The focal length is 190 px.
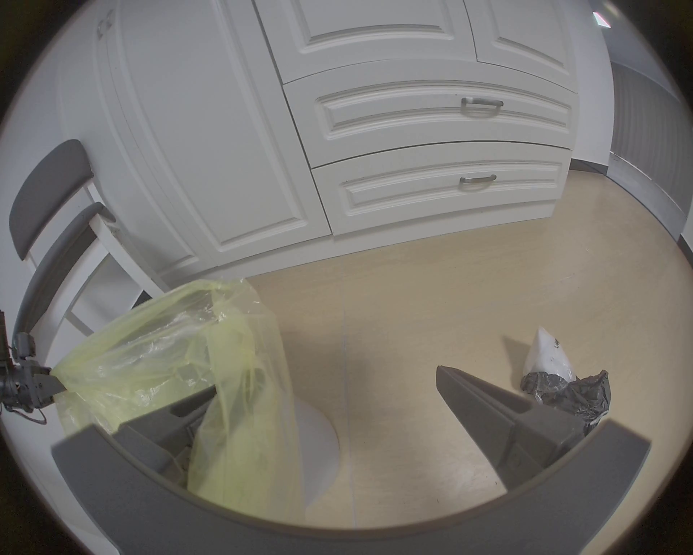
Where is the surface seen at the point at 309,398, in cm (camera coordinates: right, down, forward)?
(-6.8, 22.0, 30.4)

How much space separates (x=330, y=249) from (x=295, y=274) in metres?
0.13

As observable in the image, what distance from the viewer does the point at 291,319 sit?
44.4cm

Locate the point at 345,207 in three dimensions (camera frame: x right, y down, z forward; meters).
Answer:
(-0.002, -0.171, 0.442)

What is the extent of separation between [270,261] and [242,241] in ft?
0.35

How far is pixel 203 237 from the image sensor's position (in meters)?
0.47

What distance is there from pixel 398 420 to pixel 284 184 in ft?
1.68

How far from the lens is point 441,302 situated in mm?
373

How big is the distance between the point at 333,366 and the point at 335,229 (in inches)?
13.04

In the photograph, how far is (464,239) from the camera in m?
0.48

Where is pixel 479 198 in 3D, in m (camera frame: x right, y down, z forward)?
(0.361, -0.213, 0.416)

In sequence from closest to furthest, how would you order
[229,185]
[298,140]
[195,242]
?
1. [298,140]
2. [229,185]
3. [195,242]

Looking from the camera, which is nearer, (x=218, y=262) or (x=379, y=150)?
(x=379, y=150)

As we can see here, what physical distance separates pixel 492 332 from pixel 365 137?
0.46m

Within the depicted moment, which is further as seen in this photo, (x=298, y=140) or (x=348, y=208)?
(x=348, y=208)

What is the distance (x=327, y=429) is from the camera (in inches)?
10.07

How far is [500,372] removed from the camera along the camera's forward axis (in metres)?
0.24

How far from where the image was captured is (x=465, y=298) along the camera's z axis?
36.2 centimetres

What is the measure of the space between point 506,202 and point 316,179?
1.755ft

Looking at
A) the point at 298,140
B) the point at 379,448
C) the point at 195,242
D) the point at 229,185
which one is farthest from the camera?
the point at 195,242

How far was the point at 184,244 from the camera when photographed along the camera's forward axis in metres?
0.48

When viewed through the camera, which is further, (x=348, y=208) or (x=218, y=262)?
(x=218, y=262)

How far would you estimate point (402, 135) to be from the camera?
0.32 meters
